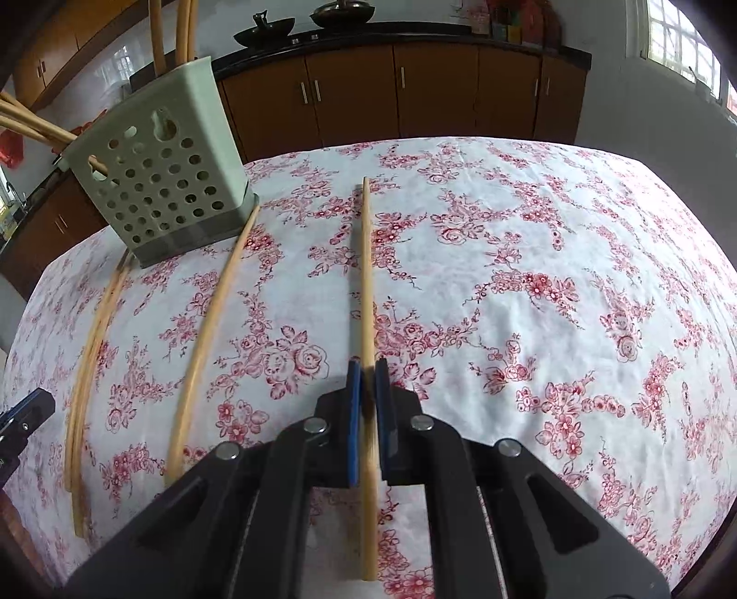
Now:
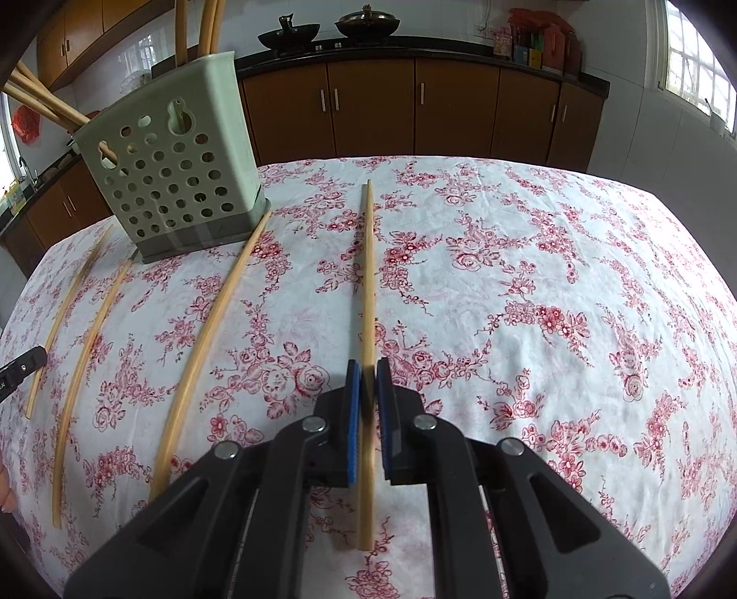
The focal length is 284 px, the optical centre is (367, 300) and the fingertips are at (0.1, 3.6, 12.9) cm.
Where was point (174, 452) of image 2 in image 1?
[186, 443]
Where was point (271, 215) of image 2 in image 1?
[260, 209]
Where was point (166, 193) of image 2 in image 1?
[158, 198]
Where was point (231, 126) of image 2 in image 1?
[215, 127]
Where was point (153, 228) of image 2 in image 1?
[148, 233]
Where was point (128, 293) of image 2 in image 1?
[129, 298]
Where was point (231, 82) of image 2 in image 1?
[211, 85]
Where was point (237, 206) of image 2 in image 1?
[227, 204]
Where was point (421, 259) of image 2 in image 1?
[407, 237]
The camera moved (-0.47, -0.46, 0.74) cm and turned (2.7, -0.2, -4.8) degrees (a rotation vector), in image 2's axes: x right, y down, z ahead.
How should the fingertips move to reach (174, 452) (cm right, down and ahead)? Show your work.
In image 1: (186, 443)
Lens distortion: too large to triangulate
Depth ≈ 10.4 cm
Right of the camera ≈ -9.8 cm
Down from the camera ≈ 7.8 cm
Offset = (right, down, depth) - fingertips = (-9.8, 7.8, 10.4) - (0.1, 3.6, 12.9) = (-9.9, 4.2, -2.5) cm
Between the fingers? no
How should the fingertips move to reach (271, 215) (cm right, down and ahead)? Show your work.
In image 1: (260, 209)
Lens distortion: small
Without the rotation = (260, 209) rotated by (-2.7, 0.2, 4.8) degrees = (270, 215)
Disparity in x = 270 - 271 = -1 px, too small to triangulate
Depth ≈ 22.9 cm
Right of the camera ≈ -8.4 cm
Down from the camera ≈ -7.4 cm
Offset = (right, down, depth) - fingertips = (-8.4, -7.4, 22.9) - (0.1, 3.6, 12.9) = (-8.5, -11.0, 10.0) cm
Between the fingers? no
